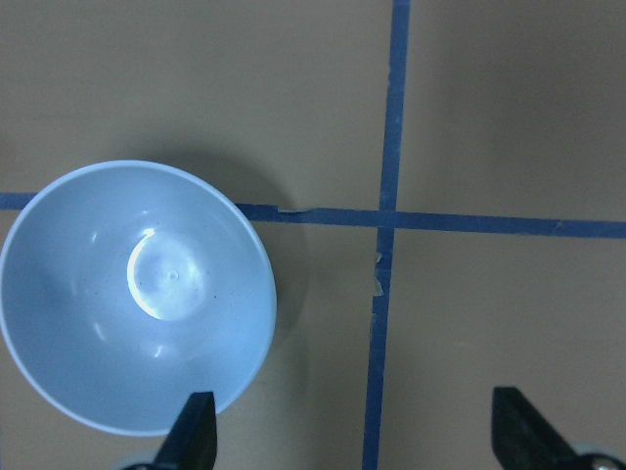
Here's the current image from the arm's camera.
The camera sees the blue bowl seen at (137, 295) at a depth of 250 mm.
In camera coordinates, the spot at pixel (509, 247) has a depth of 245 mm.
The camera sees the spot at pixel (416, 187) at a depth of 243 mm.
